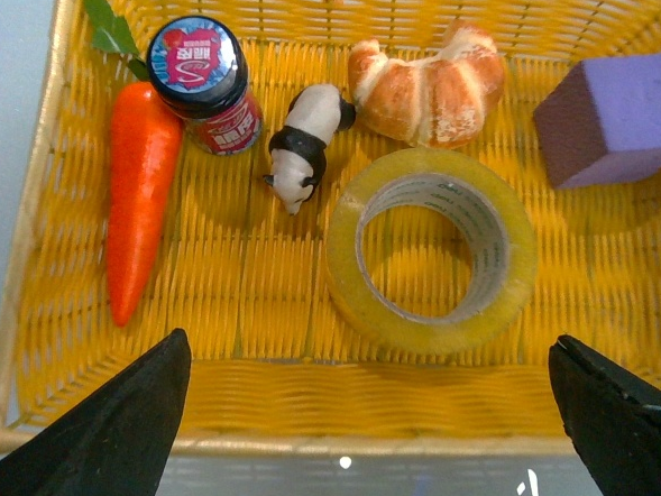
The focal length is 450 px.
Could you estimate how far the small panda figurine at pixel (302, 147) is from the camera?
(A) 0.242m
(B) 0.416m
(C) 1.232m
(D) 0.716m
A
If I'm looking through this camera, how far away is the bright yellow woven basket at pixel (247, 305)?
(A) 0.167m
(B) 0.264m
B
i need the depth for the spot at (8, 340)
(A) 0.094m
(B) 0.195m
B
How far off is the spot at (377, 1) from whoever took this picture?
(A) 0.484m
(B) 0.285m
B
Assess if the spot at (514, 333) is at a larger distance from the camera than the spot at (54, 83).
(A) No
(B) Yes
B
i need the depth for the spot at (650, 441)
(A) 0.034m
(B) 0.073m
B
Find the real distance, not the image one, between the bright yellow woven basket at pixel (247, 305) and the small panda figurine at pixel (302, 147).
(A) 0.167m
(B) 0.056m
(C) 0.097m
C
